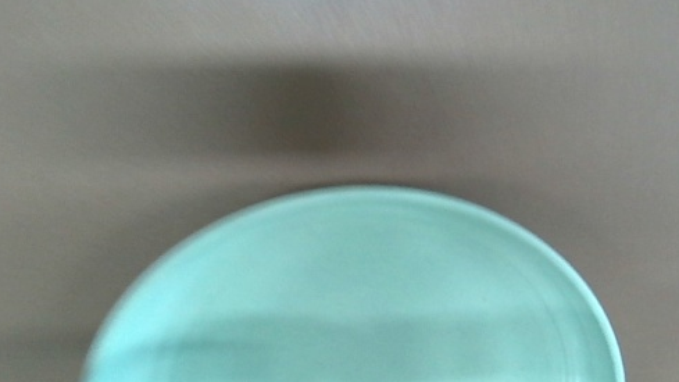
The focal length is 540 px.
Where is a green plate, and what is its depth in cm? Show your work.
Pixel: (370, 296)
Endpoints: (98, 334), (619, 350)
Span in the image = sqrt((619 - 98)^2 + (350 - 334)^2) = 521 px
True span ≈ 17.9 cm
Distance from the camera = focal length * true span / span in the image = 540 * 17.9 / 521 = 18.6 cm
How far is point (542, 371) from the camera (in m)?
0.22
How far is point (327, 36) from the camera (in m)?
0.17
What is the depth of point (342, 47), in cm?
17.7
